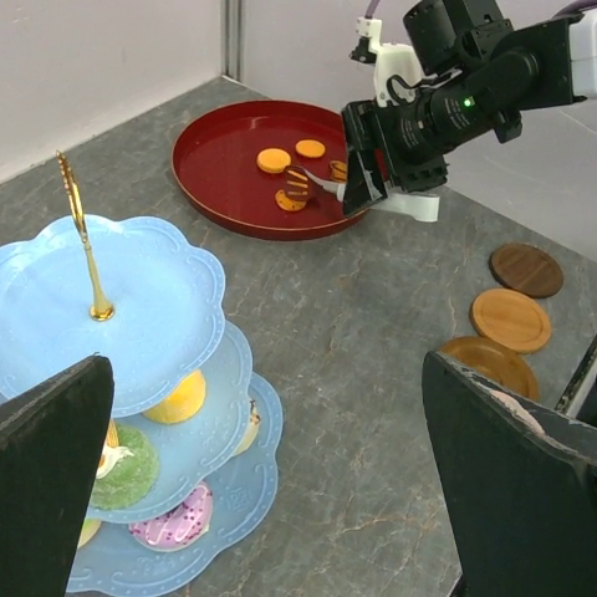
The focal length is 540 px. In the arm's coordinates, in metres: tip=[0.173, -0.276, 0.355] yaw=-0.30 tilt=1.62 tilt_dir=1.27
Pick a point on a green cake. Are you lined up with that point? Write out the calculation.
Green cake: pixel (122, 488)
Spot straight below the gripper: below the image
Gap right in the image ≈ -0.084 m
Gap up in the image ≈ 0.057 m
Image right, in the arm's axes = (cos(yaw), sin(yaw)) = (cos(-0.30), sin(-0.30)) = (0.955, -0.296)
Image up, in the arm's axes = (-sin(yaw), cos(yaw)) = (0.296, 0.955)
Move = gap right * image right + gap up * image up = -0.084 * (0.955, -0.296) + 0.057 * (0.296, 0.955) = (-0.063, 0.079) m
Target = tip + move = (0.173, -0.276) + (-0.063, 0.079) = (0.110, -0.197) m
Distance to move = sqrt((-0.063)^2 + 0.079^2) = 0.101 m
Lined up (within 0.02 m)? 0.101 >= 0.02, so no
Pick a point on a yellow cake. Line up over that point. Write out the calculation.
Yellow cake: pixel (184, 411)
Spot straight below the gripper: below the image
Gap right in the image ≈ -0.050 m
Gap up in the image ≈ 0.120 m
Image right, in the arm's axes = (cos(yaw), sin(yaw)) = (cos(-0.30), sin(-0.30)) = (0.955, -0.296)
Image up, in the arm's axes = (-sin(yaw), cos(yaw)) = (0.296, 0.955)
Move = gap right * image right + gap up * image up = -0.050 * (0.955, -0.296) + 0.120 * (0.296, 0.955) = (-0.012, 0.129) m
Target = tip + move = (0.173, -0.276) + (-0.012, 0.129) = (0.161, -0.147) m
Distance to move = sqrt((-0.012)^2 + 0.129^2) = 0.130 m
Already lined up (within 0.02 m)? 0.130 >= 0.02, so no
